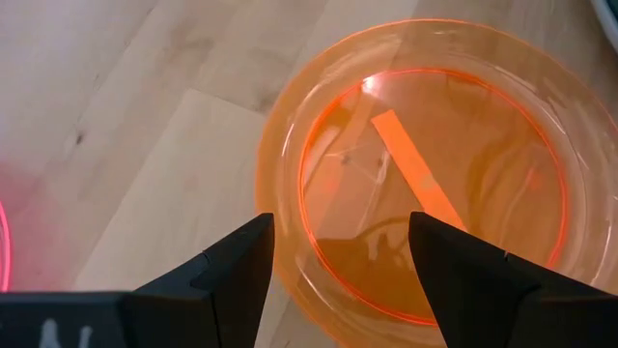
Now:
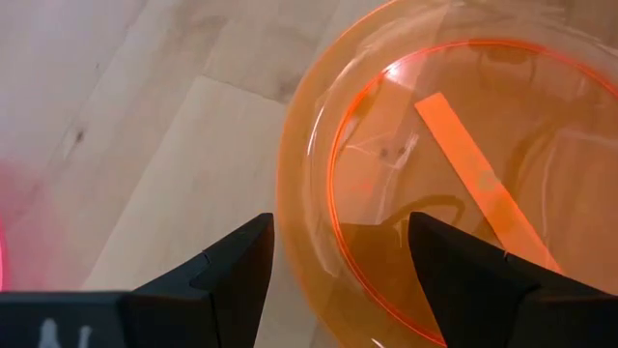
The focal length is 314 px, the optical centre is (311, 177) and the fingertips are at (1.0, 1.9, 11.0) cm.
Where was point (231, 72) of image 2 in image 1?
[218, 87]
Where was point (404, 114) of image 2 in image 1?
[363, 129]
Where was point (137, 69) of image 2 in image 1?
[134, 80]
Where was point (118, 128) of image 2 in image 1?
[115, 133]
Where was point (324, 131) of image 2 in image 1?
[295, 143]
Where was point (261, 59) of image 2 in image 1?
[244, 76]
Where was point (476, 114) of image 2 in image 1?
[421, 130]
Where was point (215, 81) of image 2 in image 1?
[204, 94]
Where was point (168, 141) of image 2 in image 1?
[161, 146]
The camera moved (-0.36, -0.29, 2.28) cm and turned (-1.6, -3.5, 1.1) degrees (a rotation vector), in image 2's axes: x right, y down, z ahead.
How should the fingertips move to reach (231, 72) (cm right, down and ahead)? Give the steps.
Match in image 1: (218, 87)
Lens distortion: small, but the point shifts too little to triangulate reliably
Depth by eye ≈ 13.8 cm
Right of the camera = (x - centre x) * depth / focal length = (231 - 311) * 13.8 / 314 = -3.5 cm
Down from the camera = (y - centre y) * depth / focal length = (72 - 177) * 13.8 / 314 = -4.6 cm
From the fingertips = (right, down, depth) - fingertips = (-3.5, -4.6, 13.8) - (1.0, 1.9, 11.0) = (-4.5, -6.5, 2.8) cm
Between the fingers? no
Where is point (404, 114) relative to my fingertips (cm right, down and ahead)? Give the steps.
Match in image 1: (363, 129)
Lens distortion: small
With the camera's turn undone = (363, 129) rotated by (1.6, 3.5, -1.1) degrees = (382, 118)
Shift in x = 382 - 404 = -22 px
Pixels from centre = 382 - 311 = 71 px
Depth = (focal length * move right - pixels from centre * move ahead) / shift = (314 * (-0.36) - 71 * 2.28) / (-22) = (-113.04 - 161.88) / (-22) = -274.92 / (-22) = 12.5 cm
Right of the camera = (x - centre x) * depth / focal length = (404 - 311) * 12.5 / 314 = 3.7 cm
Down from the camera = (y - centre y) * depth / focal length = (114 - 177) * 12.5 / 314 = -2.5 cm
From the fingertips = (right, down, depth) - fingertips = (3.7, -2.5, 12.5) - (1.0, 1.9, 11.0) = (2.7, -4.4, 1.5) cm
Between the fingers? no
